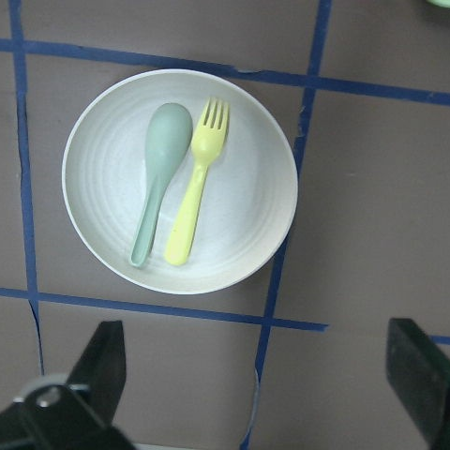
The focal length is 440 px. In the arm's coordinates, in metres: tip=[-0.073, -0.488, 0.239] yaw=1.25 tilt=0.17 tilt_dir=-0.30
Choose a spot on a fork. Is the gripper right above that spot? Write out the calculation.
Fork: at (208, 140)
Where the gripper would land: (240, 165)
Gap right in the image ~ -0.027 m
Gap up in the image ~ 0.026 m
Image right, in the arm's axes = (cos(yaw), sin(yaw)) = (cos(1.25), sin(1.25)) = (0.315, 0.949)
Image up, in the arm's axes = (-sin(yaw), cos(yaw)) = (-0.949, 0.315)
Move = gap right * image right + gap up * image up = -0.027 * (0.315, 0.949) + 0.026 * (-0.949, 0.315) = (-0.033, -0.017) m
New position = tip + move = (-0.073, -0.488) + (-0.033, -0.017) = (-0.106, -0.505) m
Length of the move = sqrt((-0.033)**2 + (-0.017)**2) = 0.037 m
Lined up (within 0.02 m)? 0.037 >= 0.02, so no
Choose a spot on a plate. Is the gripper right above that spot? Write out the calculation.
Plate: at (249, 194)
Where the gripper would land: (240, 165)
Gap right in the image ~ 0.008 m
Gap up in the image ~ -0.028 m
Image right, in the arm's axes = (cos(yaw), sin(yaw)) = (cos(1.25), sin(1.25)) = (0.315, 0.949)
Image up, in the arm's axes = (-sin(yaw), cos(yaw)) = (-0.949, 0.315)
Move = gap right * image right + gap up * image up = 0.008 * (0.315, 0.949) + (-0.028) * (-0.949, 0.315) = (0.029, -0.001) m
New position = tip + move = (-0.073, -0.488) + (0.029, -0.001) = (-0.044, -0.489) m
Length of the move = sqrt(0.029**2 + (-0.001)**2) = 0.029 m
Lined up (within 0.02 m)? 0.029 >= 0.02, so no
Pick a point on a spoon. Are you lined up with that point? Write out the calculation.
Spoon: at (171, 124)
Where the gripper would land: (240, 165)
Gap right in the image ~ -0.058 m
Gap up in the image ~ 0.039 m
Image right, in the arm's axes = (cos(yaw), sin(yaw)) = (cos(1.25), sin(1.25)) = (0.315, 0.949)
Image up, in the arm's axes = (-sin(yaw), cos(yaw)) = (-0.949, 0.315)
Move = gap right * image right + gap up * image up = -0.058 * (0.315, 0.949) + 0.039 * (-0.949, 0.315) = (-0.055, -0.043) m
New position = tip + move = (-0.073, -0.488) + (-0.055, -0.043) = (-0.128, -0.531) m
Length of the move = sqrt((-0.055)**2 + (-0.043)**2) = 0.070 m
Lined up (within 0.02 m)? 0.070 >= 0.02, so no
